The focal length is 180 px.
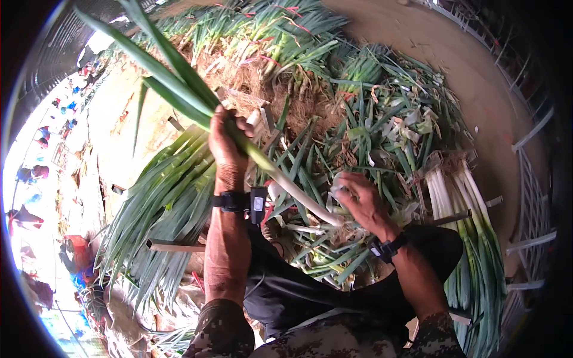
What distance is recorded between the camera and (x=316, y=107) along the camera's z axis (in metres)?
1.016

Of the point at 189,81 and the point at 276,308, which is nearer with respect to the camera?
the point at 189,81

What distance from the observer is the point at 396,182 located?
757 millimetres

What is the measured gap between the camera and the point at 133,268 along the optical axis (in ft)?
1.403

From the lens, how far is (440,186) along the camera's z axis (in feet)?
1.694

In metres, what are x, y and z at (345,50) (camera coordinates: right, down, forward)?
(0.491, -1.024, 1.148)

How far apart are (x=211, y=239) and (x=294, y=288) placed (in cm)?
22.0

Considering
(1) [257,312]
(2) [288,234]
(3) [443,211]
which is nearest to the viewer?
(1) [257,312]

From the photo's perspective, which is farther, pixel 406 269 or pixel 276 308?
pixel 276 308

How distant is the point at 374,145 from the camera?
83.3 centimetres

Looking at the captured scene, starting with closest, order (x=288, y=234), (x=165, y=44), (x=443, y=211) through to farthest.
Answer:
(x=165, y=44)
(x=443, y=211)
(x=288, y=234)

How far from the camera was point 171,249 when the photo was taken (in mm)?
509

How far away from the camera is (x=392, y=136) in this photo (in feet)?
2.566

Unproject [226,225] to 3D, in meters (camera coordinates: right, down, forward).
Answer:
(-0.102, 0.084, 0.305)

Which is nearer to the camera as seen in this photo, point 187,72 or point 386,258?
point 187,72

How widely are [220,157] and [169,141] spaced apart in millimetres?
1139

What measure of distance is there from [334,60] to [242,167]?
1.185 metres

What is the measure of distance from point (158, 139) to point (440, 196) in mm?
1751

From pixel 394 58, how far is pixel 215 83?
151.0 centimetres

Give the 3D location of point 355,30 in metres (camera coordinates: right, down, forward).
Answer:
(0.768, -1.589, 1.382)

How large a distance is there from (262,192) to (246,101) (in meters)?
0.498

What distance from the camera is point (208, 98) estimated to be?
30.4cm

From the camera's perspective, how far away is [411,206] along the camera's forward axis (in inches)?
25.30
